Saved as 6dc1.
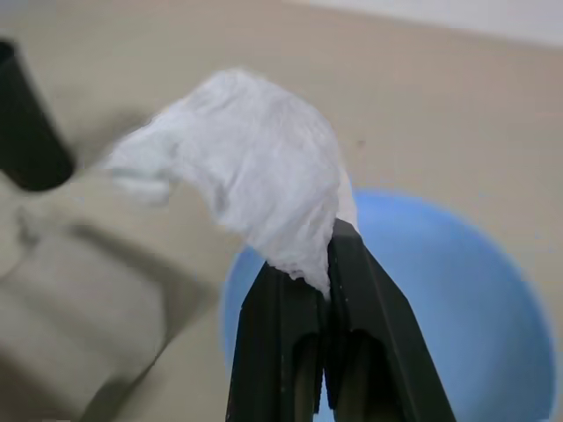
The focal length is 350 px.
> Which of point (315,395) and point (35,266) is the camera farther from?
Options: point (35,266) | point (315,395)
point (35,266)
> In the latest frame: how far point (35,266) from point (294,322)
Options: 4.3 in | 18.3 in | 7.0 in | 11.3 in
11.3 in
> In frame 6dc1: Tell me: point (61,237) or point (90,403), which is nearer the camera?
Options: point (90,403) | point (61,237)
point (90,403)
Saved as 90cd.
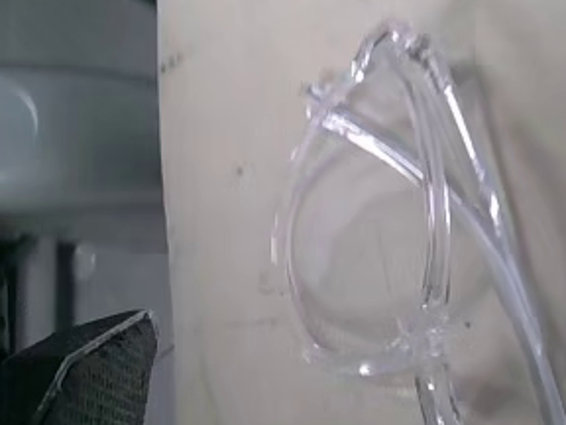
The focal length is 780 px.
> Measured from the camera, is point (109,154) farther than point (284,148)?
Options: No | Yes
Yes
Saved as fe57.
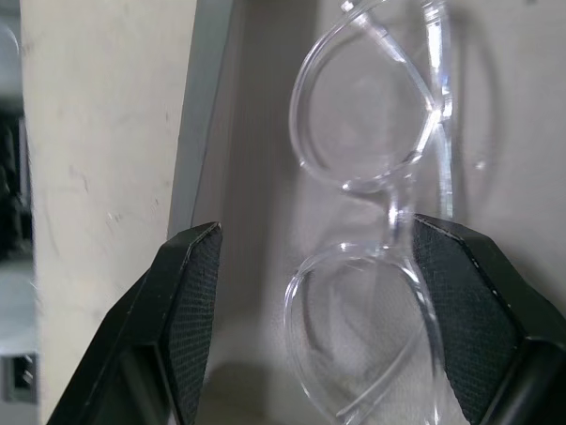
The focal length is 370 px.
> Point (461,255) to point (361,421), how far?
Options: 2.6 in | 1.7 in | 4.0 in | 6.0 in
2.6 in
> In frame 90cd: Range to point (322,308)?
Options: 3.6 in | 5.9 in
5.9 in
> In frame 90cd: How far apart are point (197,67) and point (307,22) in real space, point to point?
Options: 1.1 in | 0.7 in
1.1 in
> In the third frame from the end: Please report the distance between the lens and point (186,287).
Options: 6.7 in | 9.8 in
9.8 in
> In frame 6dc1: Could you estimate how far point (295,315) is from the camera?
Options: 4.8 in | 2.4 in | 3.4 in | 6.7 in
2.4 in
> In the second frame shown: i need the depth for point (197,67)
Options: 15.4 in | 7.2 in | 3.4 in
7.2 in
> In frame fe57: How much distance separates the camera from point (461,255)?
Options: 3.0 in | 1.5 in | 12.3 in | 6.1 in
3.0 in
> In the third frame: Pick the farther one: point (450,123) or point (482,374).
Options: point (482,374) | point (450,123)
point (450,123)
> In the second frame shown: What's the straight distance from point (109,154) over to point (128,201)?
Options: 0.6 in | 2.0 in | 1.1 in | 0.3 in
1.1 in
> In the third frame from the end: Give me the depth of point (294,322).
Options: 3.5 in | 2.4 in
2.4 in
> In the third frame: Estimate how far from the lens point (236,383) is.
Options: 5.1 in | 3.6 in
5.1 in
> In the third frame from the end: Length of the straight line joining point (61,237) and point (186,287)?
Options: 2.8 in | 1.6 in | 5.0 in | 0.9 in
5.0 in
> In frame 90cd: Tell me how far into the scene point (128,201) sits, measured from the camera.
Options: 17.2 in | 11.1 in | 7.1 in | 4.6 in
17.2 in
